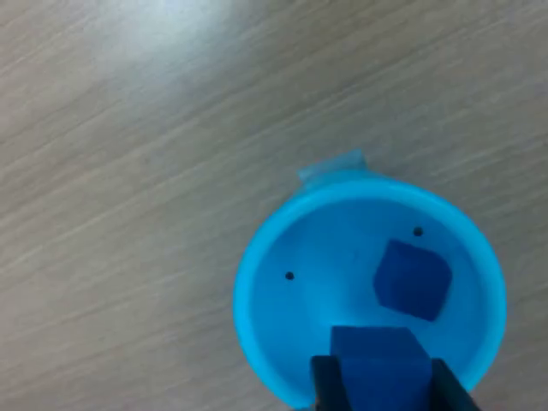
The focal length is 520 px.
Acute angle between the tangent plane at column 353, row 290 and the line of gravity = 89°
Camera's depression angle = 76°
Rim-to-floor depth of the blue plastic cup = 7.0cm
